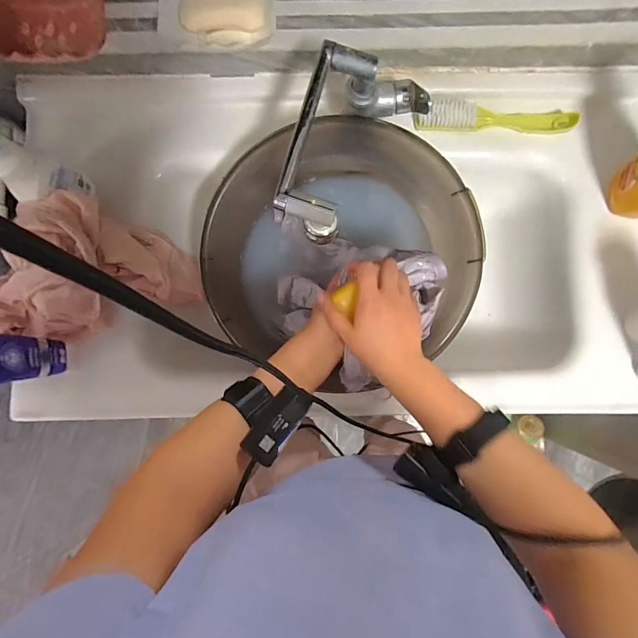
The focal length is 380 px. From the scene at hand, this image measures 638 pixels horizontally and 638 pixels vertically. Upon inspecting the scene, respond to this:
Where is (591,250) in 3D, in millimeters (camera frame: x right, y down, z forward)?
(408, -102, 551)

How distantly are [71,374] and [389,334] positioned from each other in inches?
19.20

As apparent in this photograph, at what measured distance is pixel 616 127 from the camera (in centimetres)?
56.0

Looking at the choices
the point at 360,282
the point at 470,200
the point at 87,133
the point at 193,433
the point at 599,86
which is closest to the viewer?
the point at 193,433

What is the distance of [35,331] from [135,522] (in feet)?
1.272

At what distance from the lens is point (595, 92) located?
1.807 ft

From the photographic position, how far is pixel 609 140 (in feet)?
1.863

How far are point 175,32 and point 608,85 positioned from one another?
0.595 meters

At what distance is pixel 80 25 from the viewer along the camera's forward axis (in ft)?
1.529

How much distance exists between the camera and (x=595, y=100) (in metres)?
0.555

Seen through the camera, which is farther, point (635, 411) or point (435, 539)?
point (635, 411)

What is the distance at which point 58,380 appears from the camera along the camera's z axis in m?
0.583

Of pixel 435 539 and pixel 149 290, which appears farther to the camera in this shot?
pixel 149 290

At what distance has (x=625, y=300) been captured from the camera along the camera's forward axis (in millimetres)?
561

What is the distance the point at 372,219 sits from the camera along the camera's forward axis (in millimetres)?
644

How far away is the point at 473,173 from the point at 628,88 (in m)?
0.255

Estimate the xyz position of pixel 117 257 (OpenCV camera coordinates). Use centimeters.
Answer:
(-27.9, -8.6, 55.4)

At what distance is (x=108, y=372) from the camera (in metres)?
0.630

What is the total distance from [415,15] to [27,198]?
22.21 inches

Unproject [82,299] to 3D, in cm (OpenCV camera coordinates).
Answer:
(-29.5, -2.4, 50.0)

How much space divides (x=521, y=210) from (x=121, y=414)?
0.745m

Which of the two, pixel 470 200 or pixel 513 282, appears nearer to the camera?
pixel 470 200

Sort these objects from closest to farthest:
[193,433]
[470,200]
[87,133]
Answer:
[193,433], [470,200], [87,133]
